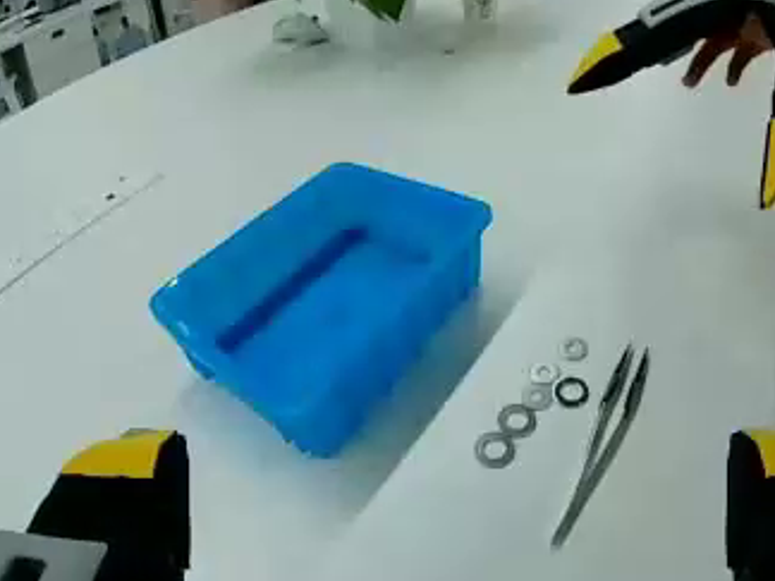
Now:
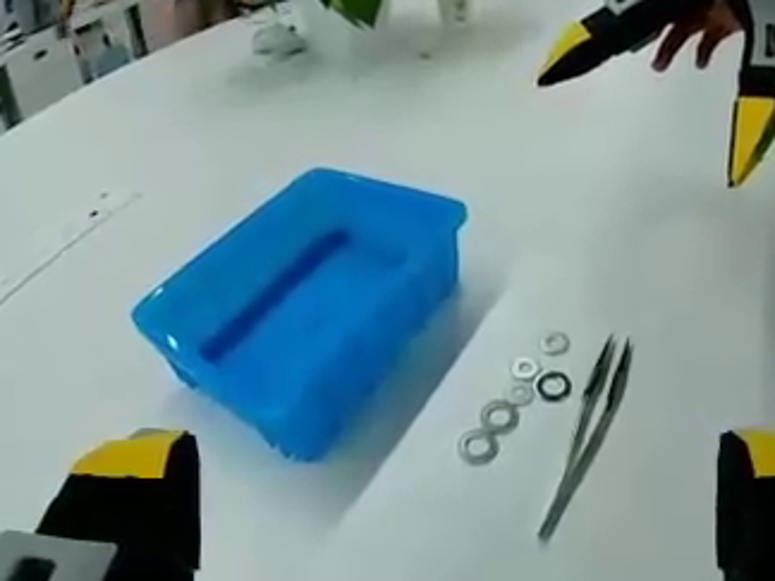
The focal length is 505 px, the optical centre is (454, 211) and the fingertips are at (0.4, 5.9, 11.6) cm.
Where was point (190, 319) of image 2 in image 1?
[208, 309]
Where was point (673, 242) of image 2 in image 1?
[695, 255]
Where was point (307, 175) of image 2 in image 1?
[332, 169]
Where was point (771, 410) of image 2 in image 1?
out of view
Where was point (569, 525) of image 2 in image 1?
[582, 528]
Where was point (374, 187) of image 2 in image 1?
[400, 185]
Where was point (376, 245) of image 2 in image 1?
[399, 242]
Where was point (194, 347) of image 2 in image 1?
[211, 338]
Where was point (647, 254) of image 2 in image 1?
[668, 265]
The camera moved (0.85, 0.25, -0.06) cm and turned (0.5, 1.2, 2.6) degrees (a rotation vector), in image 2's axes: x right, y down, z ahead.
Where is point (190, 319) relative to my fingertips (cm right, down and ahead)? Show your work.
Same point in image 1: (208, 309)
Lens distortion: too large to triangulate
Estimated depth ≈ 25.8 cm
Right of the camera ≈ -15.2 cm
Down from the camera ≈ 6.2 cm
From the fingertips = (right, down, depth) - fingertips = (-15.2, 6.2, 25.8) - (0.4, 5.9, 11.6) = (-15.6, 0.3, 14.2) cm
Between the fingers? no
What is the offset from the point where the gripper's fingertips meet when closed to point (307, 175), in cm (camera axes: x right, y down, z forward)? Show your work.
Same point in image 1: (332, 169)
Lens distortion: too large to triangulate
Estimated depth ≈ 33.0 cm
Right of the camera ≈ -9.9 cm
Down from the camera ≈ -2.4 cm
From the fingertips = (right, down, depth) - fingertips = (-9.9, -2.4, 33.0) - (0.4, 5.9, 11.6) = (-10.3, -8.3, 21.4) cm
Between the fingers? no
